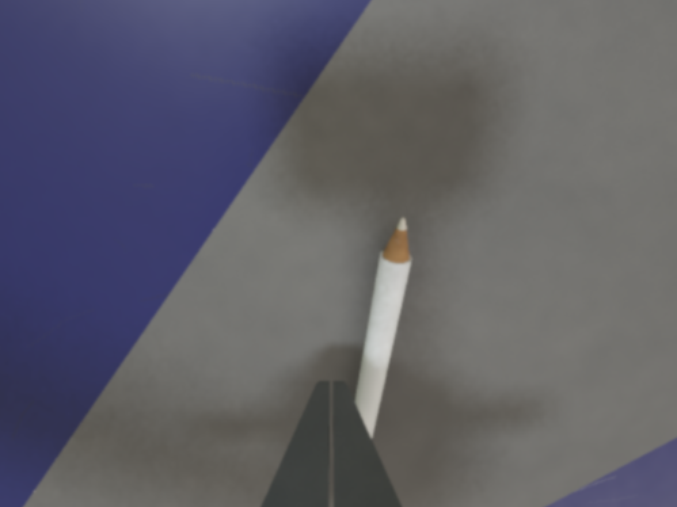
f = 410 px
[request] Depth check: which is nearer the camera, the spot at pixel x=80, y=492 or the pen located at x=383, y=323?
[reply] The pen located at x=383, y=323.
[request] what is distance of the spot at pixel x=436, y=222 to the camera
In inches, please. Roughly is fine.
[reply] 5 in.
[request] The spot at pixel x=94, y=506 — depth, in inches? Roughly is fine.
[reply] 7 in.
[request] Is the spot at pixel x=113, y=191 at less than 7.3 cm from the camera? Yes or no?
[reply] No.
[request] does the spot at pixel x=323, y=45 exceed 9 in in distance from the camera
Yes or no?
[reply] No.
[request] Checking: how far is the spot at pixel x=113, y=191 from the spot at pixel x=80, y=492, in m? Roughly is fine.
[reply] 0.15 m.
